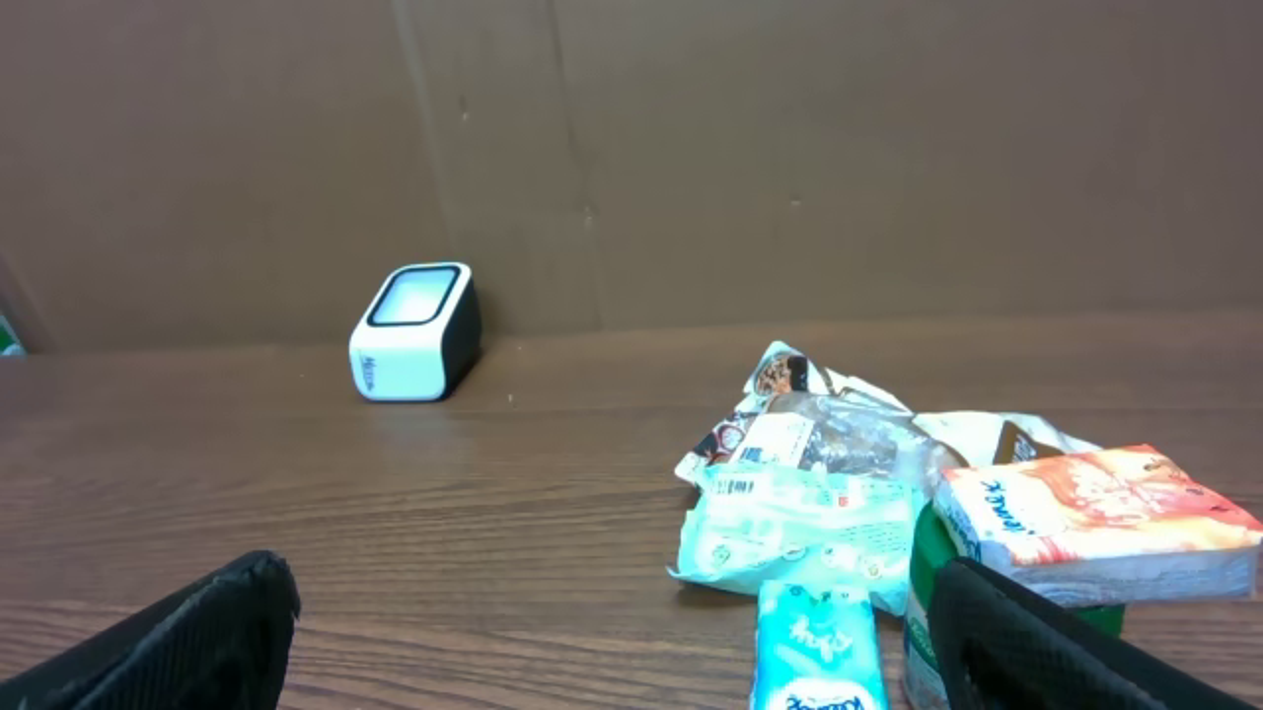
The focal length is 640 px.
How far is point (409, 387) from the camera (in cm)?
55.7
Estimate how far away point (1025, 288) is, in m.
0.563
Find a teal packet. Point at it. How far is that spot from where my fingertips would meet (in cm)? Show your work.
Where the fingertips would meet: at (624, 587), depth ≈ 9.5 cm
Teal packet: at (817, 661), depth ≈ 25.5 cm
Forward = object depth - fingertip depth = 25.5 - 9.5 = 16.0 cm
Right of the fingertips ≈ 7.7 cm
Down from the fingertips ≈ 8.9 cm
Distance = sqrt(forward^2 + right^2 + down^2) = sqrt(16.0^2 + 7.7^2 + 8.9^2) = 19.9 cm
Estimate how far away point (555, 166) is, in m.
0.597
